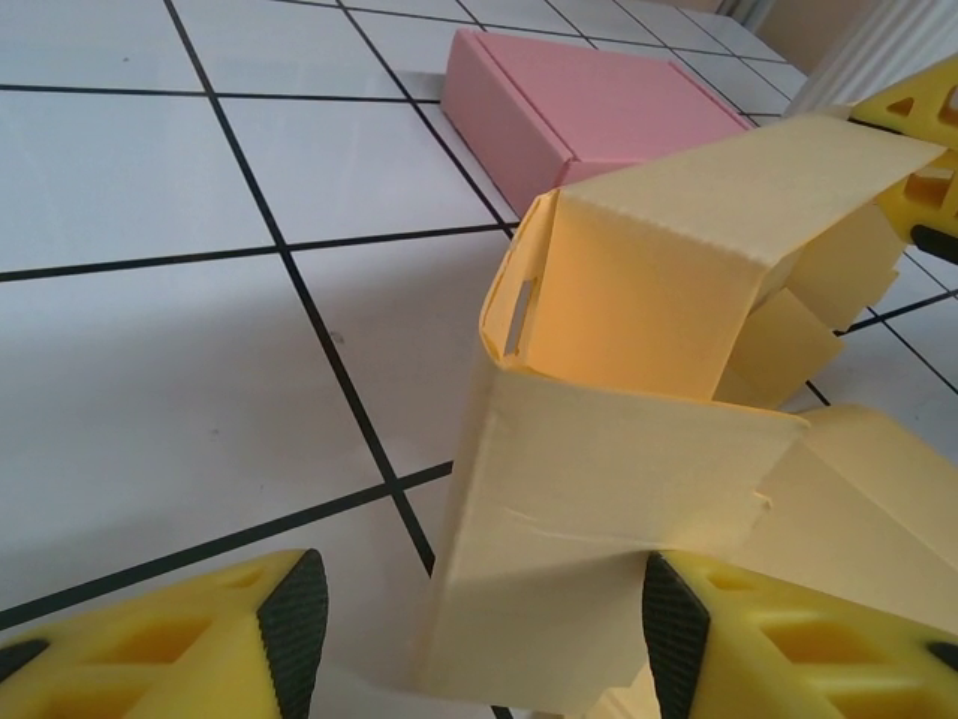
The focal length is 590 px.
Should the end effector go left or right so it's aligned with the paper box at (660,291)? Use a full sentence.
To bring the tool in line with the paper box at (660,291), nudge it right.

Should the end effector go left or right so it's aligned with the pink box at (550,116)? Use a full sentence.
To bring the tool in line with the pink box at (550,116), nudge it right.

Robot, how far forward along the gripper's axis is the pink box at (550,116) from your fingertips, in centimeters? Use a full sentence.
Ignoring sideways offset, the pink box at (550,116) is ahead of the fingertips along the gripper's pointing direction by 20.7 cm.

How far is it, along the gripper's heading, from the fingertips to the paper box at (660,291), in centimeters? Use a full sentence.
The gripper's remaining advance to be level with the paper box at (660,291) is 1.9 cm.

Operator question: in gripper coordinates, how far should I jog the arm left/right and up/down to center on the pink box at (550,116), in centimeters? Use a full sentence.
The alignment correction needed for the pink box at (550,116) in the gripper frame is 2.9 cm to the right and 5.4 cm up.

